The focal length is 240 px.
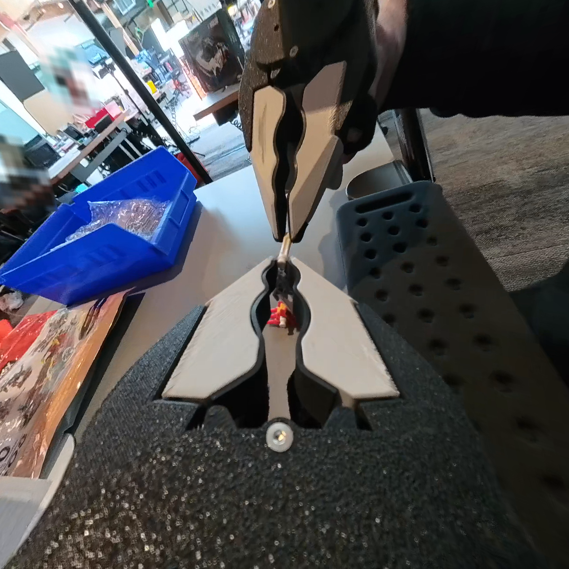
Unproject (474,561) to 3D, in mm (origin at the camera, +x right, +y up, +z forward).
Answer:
(29, -43, 37)

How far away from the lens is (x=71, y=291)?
0.409 metres

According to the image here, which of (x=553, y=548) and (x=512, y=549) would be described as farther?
(x=553, y=548)

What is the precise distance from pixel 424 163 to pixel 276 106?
23.2cm

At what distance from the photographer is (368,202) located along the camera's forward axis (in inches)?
9.67

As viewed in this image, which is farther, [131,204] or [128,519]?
[131,204]

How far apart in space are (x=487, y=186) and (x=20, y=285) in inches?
61.80

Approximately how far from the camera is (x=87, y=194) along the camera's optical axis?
1.575ft

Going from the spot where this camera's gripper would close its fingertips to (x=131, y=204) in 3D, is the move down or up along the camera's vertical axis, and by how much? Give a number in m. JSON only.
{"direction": "up", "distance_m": 0.130}

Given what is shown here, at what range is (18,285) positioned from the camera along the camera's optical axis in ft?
1.264

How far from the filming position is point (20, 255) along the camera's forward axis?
41.4 cm

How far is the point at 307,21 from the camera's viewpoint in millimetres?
140

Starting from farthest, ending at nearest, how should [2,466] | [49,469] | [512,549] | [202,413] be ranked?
[2,466] → [49,469] → [202,413] → [512,549]

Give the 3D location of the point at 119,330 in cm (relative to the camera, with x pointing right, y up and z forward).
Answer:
(-23.1, -6.4, 33.4)

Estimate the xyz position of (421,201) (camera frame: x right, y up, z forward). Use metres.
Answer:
(0.127, 0.077, 0.221)

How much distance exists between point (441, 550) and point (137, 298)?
1.343 feet

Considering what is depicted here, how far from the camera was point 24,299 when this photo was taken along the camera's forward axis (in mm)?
2762

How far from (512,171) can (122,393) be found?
5.095ft

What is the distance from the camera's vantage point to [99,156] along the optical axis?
1.976m

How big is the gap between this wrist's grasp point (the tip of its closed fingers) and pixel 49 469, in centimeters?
32.4

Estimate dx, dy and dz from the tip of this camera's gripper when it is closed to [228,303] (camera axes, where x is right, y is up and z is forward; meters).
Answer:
(-0.023, -0.023, -0.055)

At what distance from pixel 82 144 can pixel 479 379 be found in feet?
8.801

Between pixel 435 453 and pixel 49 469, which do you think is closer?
pixel 435 453

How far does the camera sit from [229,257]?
32.5cm

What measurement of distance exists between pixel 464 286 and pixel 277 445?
0.170 metres

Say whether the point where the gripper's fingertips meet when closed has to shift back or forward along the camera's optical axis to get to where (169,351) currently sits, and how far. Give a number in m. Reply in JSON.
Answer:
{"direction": "back", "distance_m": 0.076}

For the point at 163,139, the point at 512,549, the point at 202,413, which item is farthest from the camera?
the point at 163,139
